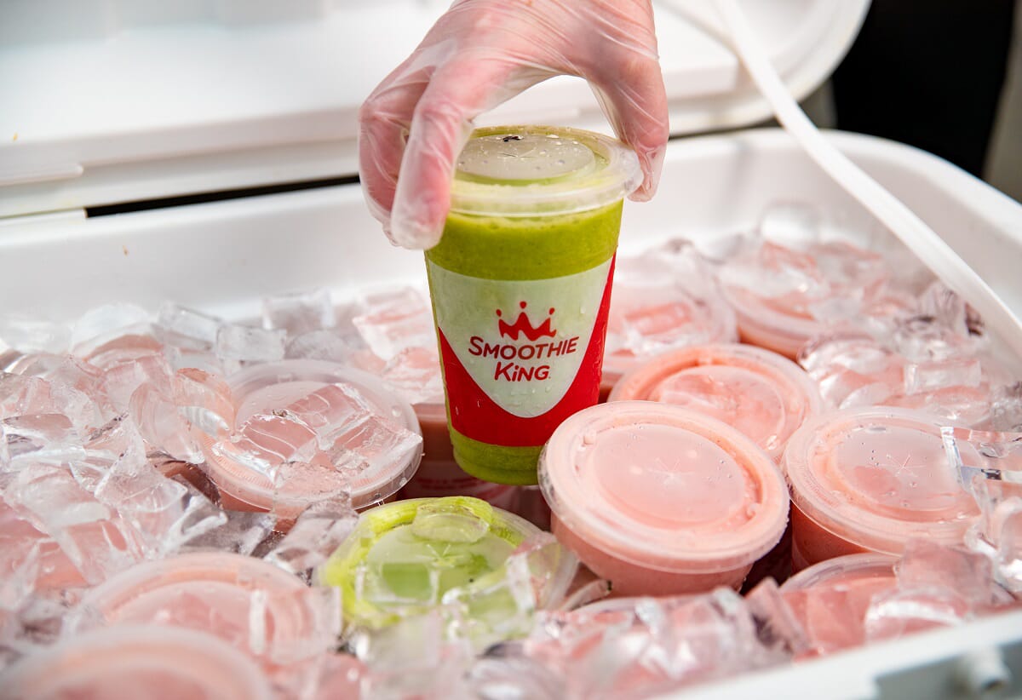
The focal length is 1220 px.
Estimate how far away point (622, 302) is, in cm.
71.2
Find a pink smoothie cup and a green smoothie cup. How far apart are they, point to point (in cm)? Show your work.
Pink smoothie cup: at (209, 601), depth: about 47.8 cm
Green smoothie cup: at (525, 289), depth: about 50.8 cm
Difference in the image plane: about 17.5 cm
Depth difference = 50.8 - 47.8 = 3.0 cm
Distance = sqrt(difference in the image plane^2 + depth difference^2) = sqrt(17.5^2 + 3.0^2) = 17.8 cm
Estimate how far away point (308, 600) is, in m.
0.463
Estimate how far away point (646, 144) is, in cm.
55.7
